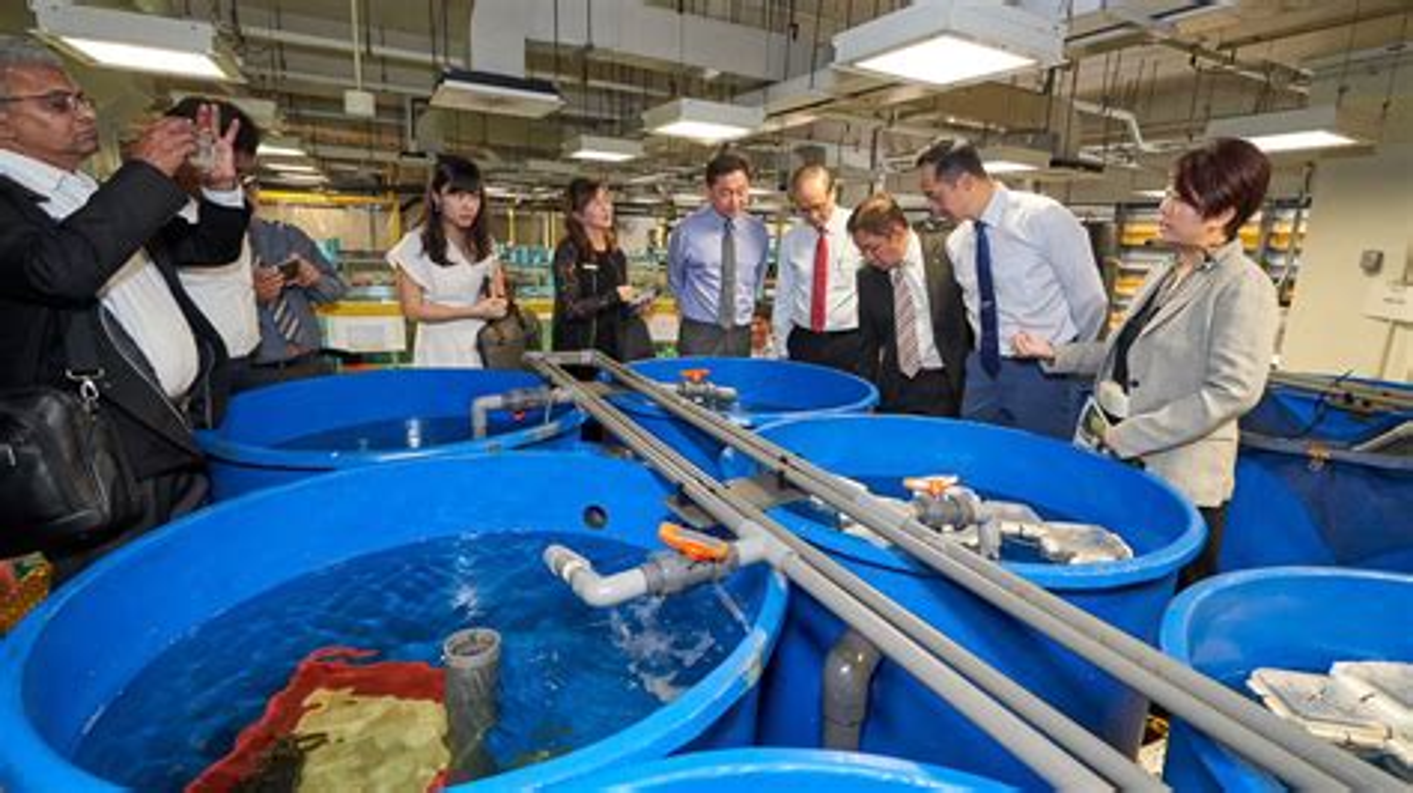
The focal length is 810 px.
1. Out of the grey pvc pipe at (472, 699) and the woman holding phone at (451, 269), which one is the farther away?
the woman holding phone
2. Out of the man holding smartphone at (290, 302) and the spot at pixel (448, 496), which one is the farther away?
the man holding smartphone at (290, 302)
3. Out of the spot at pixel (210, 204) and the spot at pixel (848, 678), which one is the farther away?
the spot at pixel (210, 204)
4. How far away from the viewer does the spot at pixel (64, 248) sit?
150 cm
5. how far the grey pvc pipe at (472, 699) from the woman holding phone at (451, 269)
195 cm
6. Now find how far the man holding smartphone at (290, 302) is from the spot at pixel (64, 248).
176 cm
